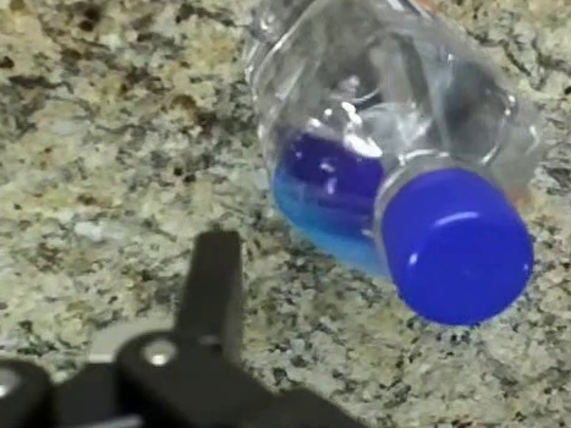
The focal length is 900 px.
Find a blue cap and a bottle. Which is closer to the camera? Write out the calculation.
Blue cap: pixel (456, 239), depth ≈ 18.6 cm
Bottle: pixel (396, 125), depth ≈ 22.3 cm
Depths: 18.6 < 22.3
Answer: blue cap
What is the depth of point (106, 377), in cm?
12.1
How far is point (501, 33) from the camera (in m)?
0.357
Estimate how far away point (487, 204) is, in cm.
18.9
